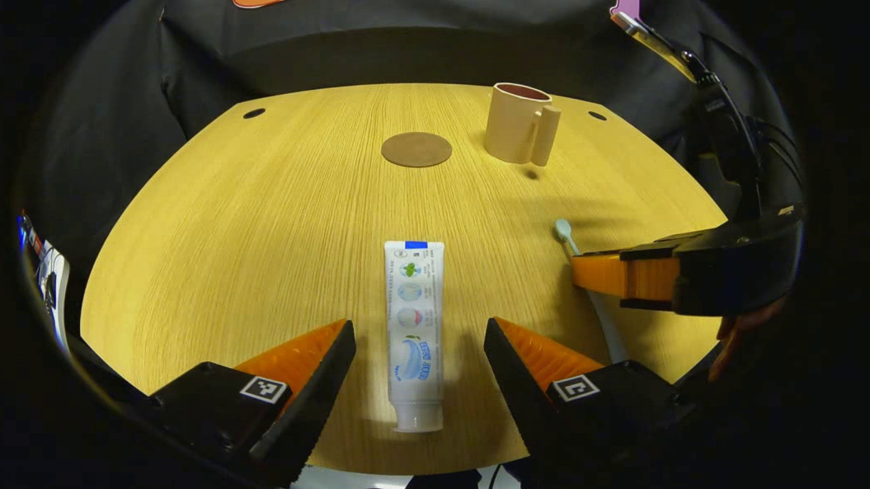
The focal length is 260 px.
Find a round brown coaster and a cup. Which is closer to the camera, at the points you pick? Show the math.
Round brown coaster: pixel (416, 150), depth ~ 31.1 cm
Cup: pixel (522, 115), depth ~ 25.0 cm
Compare the depths: 25.0 < 31.1
Closer to the camera: cup
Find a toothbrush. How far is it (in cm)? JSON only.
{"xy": [618, 352], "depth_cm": 14.0}
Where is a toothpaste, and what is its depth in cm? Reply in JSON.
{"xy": [405, 385], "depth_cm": 12.0}
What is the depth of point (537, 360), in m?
0.095
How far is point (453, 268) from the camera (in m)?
0.199
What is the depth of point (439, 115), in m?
0.391
